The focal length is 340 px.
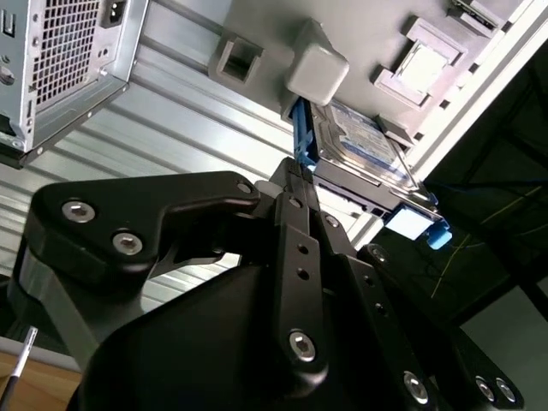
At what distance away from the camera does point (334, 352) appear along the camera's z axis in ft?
0.250

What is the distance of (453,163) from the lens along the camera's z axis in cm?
128.1

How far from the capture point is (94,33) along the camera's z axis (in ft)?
0.832

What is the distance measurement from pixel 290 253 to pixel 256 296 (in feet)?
0.049

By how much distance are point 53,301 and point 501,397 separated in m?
0.104

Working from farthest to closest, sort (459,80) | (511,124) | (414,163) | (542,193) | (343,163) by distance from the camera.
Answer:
(542,193) > (511,124) > (414,163) > (459,80) > (343,163)

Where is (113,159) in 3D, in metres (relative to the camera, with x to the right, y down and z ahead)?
(-0.185, -0.051, 0.392)

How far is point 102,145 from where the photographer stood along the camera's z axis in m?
0.381

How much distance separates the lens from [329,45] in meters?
0.199

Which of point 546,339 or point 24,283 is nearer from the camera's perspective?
point 24,283

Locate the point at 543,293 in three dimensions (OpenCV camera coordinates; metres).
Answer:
(0.909, 0.301, 1.127)

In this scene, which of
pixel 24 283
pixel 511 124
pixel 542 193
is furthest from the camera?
pixel 542 193

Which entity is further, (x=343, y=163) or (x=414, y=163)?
(x=414, y=163)

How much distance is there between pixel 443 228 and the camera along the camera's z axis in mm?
231

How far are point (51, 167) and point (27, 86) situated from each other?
0.262 m

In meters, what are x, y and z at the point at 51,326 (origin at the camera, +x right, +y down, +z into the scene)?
(-0.052, 0.029, 0.079)

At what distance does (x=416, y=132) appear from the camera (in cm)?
35.5

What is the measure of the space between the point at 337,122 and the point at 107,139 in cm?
25.9

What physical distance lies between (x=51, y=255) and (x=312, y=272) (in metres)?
0.060

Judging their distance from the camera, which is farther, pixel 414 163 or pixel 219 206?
pixel 414 163

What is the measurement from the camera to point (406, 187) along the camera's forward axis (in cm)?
23.6

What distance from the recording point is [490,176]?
129.7 centimetres

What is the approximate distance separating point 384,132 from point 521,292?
170.2cm
